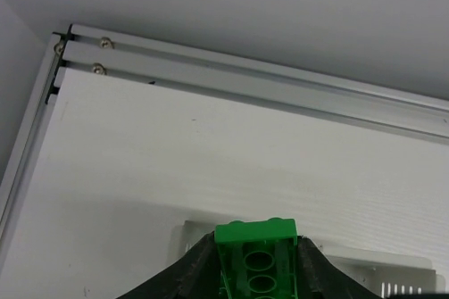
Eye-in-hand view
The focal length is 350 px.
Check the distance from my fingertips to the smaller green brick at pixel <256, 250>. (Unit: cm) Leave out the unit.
1.2
